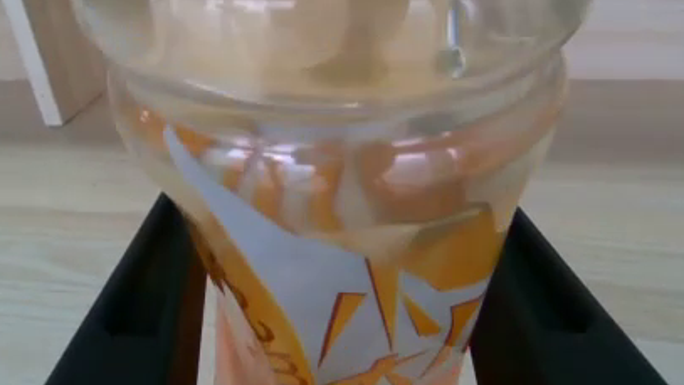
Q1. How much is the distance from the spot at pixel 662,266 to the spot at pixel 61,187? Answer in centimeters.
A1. 38.2 cm.

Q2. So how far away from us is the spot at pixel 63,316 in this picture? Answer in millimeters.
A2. 276 mm.

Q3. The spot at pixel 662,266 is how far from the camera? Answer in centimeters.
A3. 29.7 cm.

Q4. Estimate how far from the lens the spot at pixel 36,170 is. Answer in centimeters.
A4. 40.5 cm.

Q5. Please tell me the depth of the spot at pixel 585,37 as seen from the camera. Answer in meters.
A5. 0.458 m.

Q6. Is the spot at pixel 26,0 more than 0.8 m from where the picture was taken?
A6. No.

